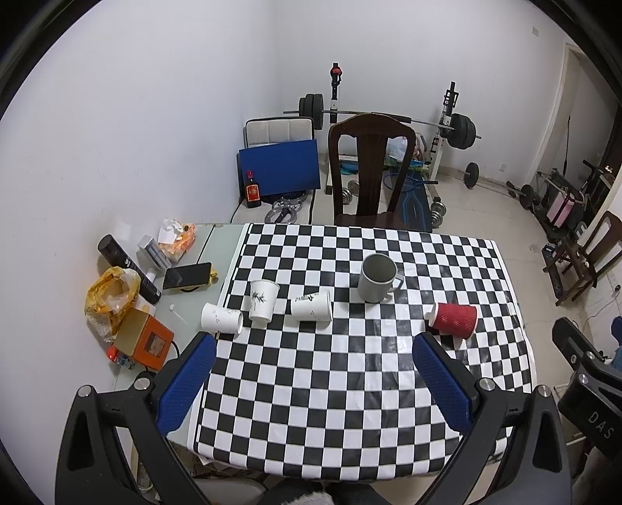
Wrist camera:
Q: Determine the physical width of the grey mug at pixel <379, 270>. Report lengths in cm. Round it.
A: 11
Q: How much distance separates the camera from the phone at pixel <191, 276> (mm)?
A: 634
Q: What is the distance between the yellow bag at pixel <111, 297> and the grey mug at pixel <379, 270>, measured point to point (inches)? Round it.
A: 26
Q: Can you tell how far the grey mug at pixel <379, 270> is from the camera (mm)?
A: 578
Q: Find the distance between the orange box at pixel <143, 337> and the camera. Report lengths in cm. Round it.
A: 43
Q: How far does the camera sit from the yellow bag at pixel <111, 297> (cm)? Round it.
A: 41
